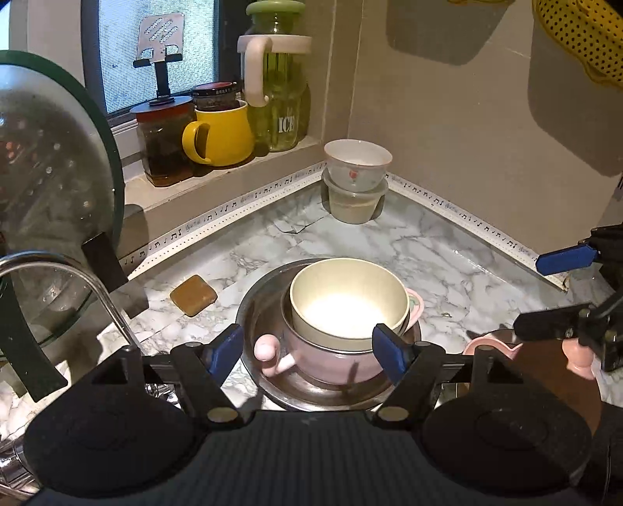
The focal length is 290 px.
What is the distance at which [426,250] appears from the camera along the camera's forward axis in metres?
0.477

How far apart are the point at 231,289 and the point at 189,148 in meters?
0.193

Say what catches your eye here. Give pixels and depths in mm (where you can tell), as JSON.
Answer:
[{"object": "steel basin", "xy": [257, 311], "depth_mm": 303}, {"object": "leaning colander", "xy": [51, 187]}, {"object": "yellow mug", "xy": [222, 136], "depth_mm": 349}, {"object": "faucet", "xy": [108, 301], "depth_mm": 172}, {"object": "plastic tub", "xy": [355, 204], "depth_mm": 489}, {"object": "small floral bowl", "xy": [358, 162]}]

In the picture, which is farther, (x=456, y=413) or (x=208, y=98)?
(x=208, y=98)

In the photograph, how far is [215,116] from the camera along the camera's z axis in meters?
0.330

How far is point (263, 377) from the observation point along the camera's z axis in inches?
9.53

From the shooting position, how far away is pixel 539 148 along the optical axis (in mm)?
303

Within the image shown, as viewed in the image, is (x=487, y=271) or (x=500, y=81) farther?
(x=487, y=271)

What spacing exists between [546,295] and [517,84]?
347 mm

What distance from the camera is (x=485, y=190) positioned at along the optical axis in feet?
1.325

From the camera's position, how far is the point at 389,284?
11.61 inches

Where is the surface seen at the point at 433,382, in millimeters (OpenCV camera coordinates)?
(37, 36, 73)

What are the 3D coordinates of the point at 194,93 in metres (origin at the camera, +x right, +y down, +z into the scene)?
(-0.147, -0.214, 0.314)

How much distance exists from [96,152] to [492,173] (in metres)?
0.520

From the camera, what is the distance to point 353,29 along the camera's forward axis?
1.250 feet

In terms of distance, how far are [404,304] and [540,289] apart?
328 mm

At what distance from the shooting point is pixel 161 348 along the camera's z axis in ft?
1.009

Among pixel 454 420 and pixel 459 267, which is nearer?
pixel 454 420
